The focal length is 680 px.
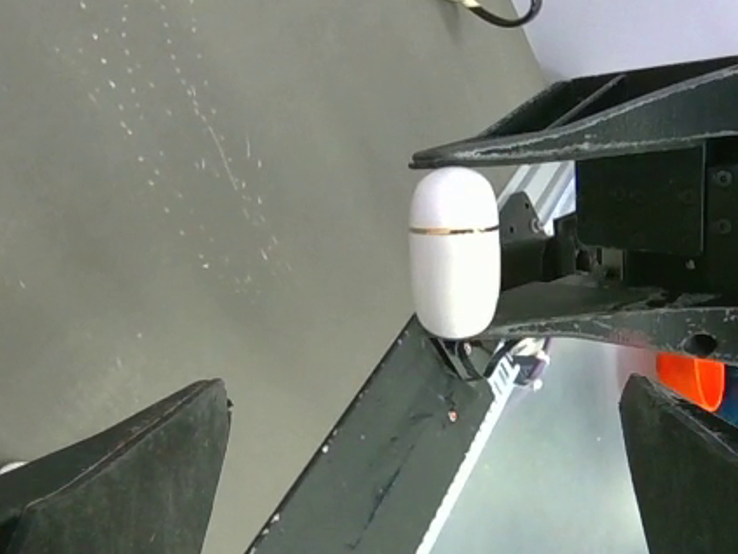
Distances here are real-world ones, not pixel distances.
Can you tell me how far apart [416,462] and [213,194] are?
0.776 feet

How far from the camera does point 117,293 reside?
1.127ft

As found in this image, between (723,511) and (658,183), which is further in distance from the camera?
(658,183)

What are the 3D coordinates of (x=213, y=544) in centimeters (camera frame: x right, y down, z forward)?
(-8.3, 14.3, 36.4)

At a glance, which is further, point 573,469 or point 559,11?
point 559,11

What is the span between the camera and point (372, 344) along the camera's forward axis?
47.3 centimetres

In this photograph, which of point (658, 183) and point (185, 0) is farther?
point (185, 0)

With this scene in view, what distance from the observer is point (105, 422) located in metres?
0.330

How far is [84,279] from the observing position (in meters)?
0.332

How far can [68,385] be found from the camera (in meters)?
0.320

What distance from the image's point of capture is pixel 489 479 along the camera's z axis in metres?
0.551

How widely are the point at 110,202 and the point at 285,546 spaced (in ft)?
0.703

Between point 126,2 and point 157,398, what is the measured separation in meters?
0.205

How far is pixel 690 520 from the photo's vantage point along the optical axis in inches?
4.13

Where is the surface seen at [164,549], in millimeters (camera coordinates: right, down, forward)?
(-35, 47, 116)

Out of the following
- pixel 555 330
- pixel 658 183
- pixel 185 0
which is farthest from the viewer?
pixel 185 0

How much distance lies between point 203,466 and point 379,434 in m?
0.336

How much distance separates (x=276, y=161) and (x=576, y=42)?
0.463 m

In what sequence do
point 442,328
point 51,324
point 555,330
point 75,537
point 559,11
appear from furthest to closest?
1. point 559,11
2. point 51,324
3. point 555,330
4. point 442,328
5. point 75,537

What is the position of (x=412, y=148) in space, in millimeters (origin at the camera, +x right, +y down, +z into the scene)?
(34, -99, 531)

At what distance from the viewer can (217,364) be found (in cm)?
38.0

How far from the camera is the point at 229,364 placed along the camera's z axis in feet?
1.265

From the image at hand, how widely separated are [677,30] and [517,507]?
0.504 m
